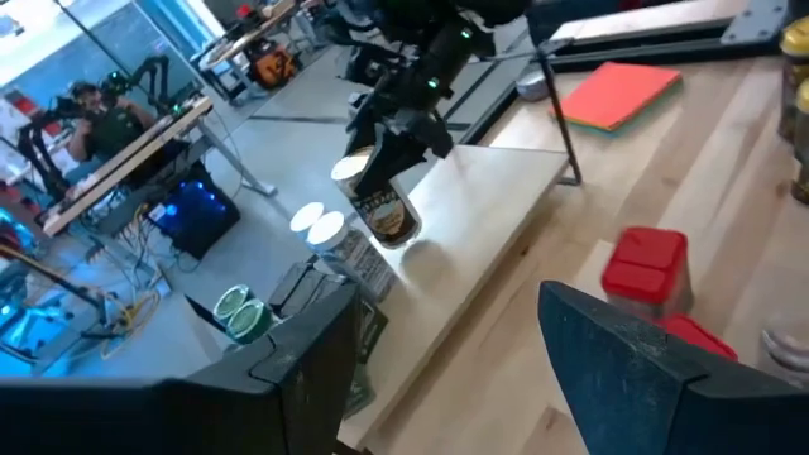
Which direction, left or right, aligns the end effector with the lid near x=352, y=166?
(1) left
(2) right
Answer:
(1)
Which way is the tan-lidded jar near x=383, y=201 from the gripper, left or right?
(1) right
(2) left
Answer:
(2)
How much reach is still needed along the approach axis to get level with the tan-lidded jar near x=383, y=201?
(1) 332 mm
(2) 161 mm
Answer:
(1)
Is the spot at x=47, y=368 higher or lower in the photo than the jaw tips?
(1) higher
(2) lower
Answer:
(2)
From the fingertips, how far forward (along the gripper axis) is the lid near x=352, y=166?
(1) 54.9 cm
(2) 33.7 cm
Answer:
(2)
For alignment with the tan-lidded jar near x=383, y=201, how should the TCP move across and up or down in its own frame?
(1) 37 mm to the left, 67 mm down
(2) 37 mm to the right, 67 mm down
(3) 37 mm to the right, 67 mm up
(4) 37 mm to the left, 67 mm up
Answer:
(1)
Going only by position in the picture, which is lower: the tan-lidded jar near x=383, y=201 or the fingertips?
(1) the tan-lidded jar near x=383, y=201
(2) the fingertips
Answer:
(2)
